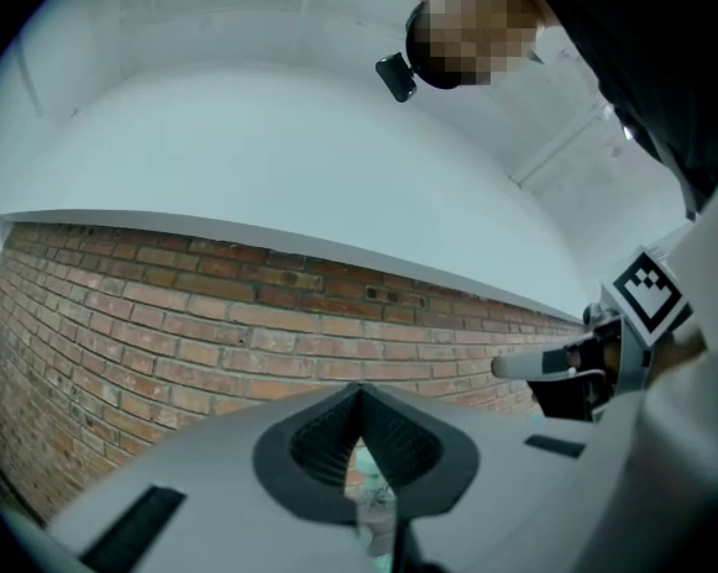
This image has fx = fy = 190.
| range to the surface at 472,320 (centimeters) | 68.8 |
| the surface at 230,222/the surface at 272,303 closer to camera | surface at 230,222 |
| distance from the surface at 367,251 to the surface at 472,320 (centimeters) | 55.2 |
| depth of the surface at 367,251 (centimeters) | 45.1 |
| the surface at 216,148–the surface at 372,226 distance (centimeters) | 52.2 |
